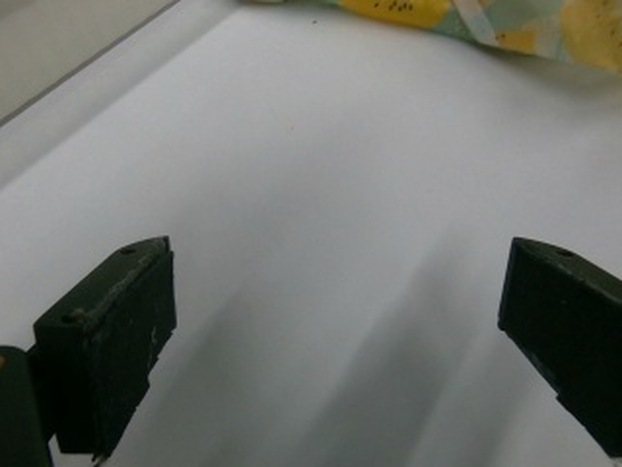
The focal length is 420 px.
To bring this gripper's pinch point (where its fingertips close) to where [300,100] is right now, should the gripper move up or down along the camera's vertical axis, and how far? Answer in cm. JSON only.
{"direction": "up", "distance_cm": 5.5}

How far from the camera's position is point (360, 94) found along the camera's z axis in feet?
0.51

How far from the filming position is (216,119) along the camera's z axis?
147 millimetres

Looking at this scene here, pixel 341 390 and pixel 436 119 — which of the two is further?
pixel 436 119

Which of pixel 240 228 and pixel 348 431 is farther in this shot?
pixel 240 228

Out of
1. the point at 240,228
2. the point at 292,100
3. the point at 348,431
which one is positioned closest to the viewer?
the point at 348,431

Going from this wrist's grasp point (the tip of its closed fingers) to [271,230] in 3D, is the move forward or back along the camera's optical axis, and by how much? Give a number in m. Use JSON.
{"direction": "forward", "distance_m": 0.019}

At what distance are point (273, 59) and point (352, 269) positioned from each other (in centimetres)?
8.8

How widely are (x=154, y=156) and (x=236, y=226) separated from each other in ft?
0.13

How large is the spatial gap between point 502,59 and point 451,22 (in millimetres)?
25

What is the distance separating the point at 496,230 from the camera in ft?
0.45

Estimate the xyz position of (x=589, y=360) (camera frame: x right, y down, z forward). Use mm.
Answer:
(47, 21, 72)

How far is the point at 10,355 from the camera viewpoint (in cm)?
6.0

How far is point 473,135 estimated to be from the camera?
0.15m

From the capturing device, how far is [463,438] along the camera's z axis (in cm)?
11.1

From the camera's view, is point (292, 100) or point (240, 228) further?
point (292, 100)

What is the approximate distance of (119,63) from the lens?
0.507 feet

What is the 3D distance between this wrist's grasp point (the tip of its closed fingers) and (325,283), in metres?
0.02

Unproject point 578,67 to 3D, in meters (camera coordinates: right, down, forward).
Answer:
(0.107, -0.067, 0.170)

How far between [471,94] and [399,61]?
0.03 metres

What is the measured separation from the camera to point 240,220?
0.13 meters

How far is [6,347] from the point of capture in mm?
61

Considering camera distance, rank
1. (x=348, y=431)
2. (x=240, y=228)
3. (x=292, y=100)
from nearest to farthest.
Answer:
1. (x=348, y=431)
2. (x=240, y=228)
3. (x=292, y=100)

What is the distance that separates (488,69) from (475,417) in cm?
12.8

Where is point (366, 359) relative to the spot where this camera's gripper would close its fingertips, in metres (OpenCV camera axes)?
(0.008, 0.028, 0.005)

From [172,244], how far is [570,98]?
0.513 feet

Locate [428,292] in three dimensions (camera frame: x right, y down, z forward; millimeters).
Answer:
(35, 18, 127)
